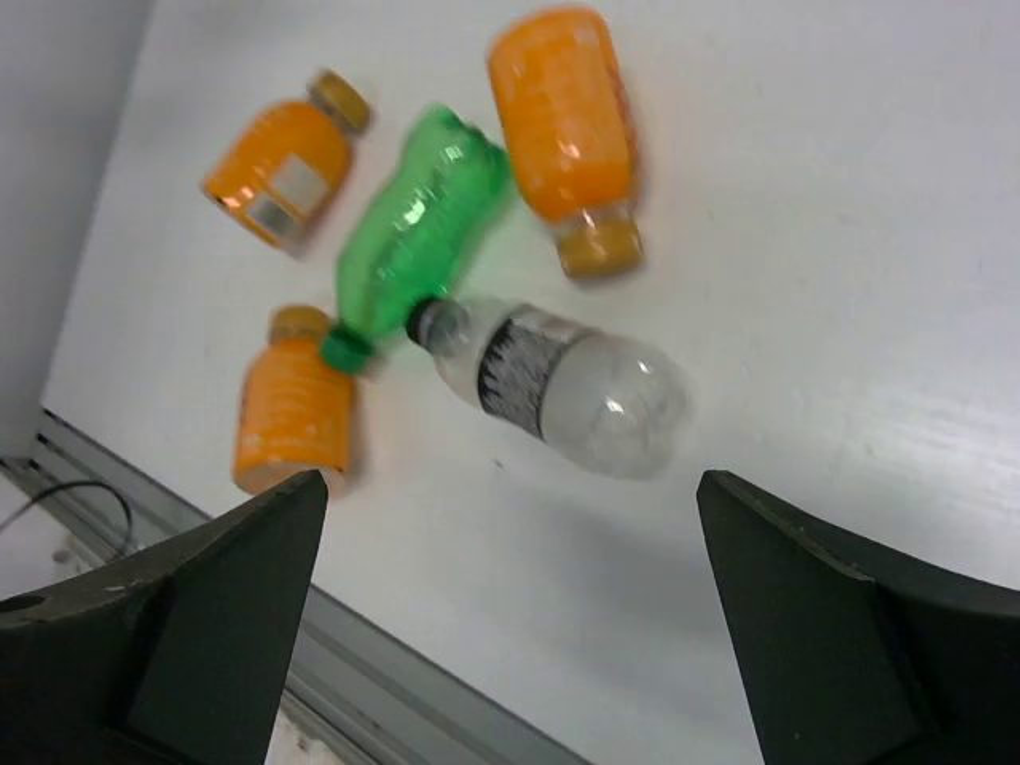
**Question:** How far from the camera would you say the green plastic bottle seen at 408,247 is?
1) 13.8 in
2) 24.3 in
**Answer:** 1

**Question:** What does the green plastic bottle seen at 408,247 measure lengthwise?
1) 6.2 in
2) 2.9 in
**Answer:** 1

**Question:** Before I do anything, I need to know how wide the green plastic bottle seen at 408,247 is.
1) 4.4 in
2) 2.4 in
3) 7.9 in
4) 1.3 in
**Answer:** 2

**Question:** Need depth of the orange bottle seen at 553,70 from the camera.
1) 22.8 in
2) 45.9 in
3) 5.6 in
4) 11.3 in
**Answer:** 4

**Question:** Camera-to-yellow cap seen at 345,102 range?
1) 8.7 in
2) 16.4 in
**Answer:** 2

